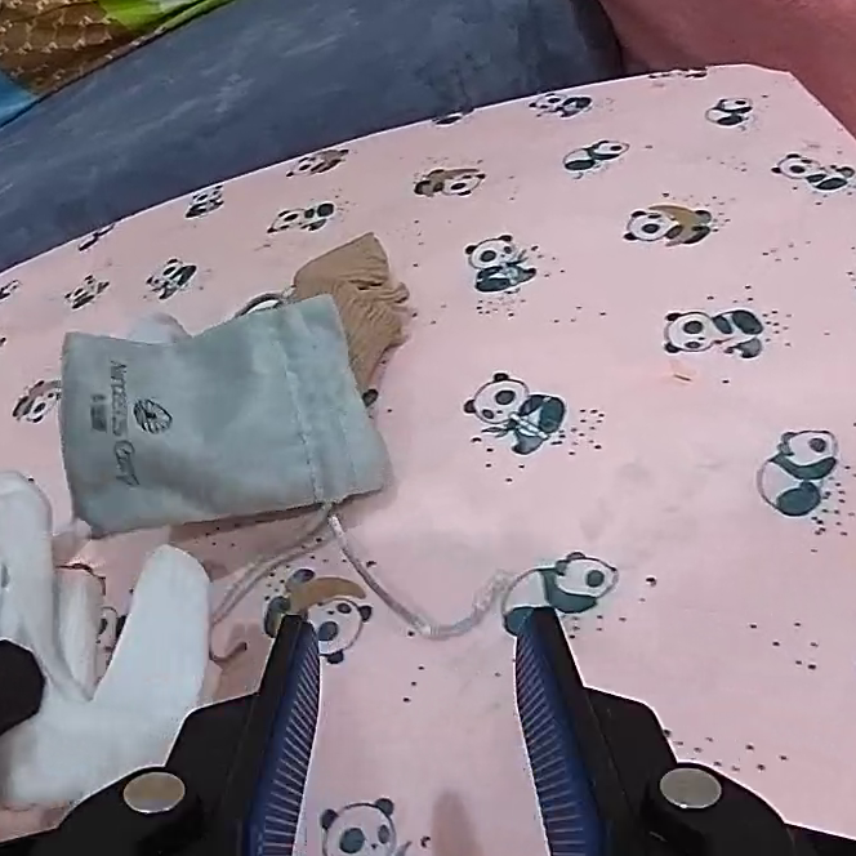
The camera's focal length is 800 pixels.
Is a right pan the correct fix for the grey drawstring pouch being off-centre?
no
If each half of the frame held a separate inventory, which half's inventory, right or left, would contain the grey drawstring pouch?
left
